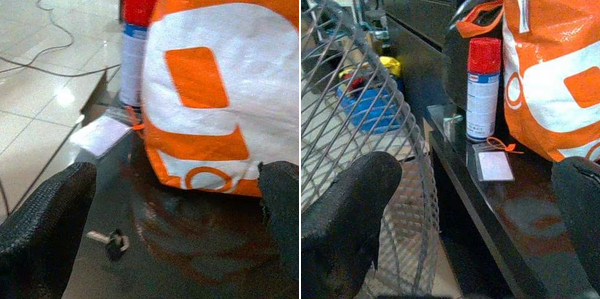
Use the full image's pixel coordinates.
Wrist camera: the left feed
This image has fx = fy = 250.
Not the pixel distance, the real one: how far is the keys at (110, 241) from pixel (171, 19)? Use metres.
That's roughly 0.231 m.
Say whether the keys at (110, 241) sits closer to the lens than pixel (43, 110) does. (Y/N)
Y
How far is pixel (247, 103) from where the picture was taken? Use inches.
It's about 9.0 in away.
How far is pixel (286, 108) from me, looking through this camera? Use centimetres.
The camera is 22.3 cm from pixel (286, 108).
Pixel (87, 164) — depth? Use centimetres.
Depth: 9.8 cm.
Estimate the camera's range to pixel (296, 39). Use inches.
It's roughly 7.5 in from the lens.
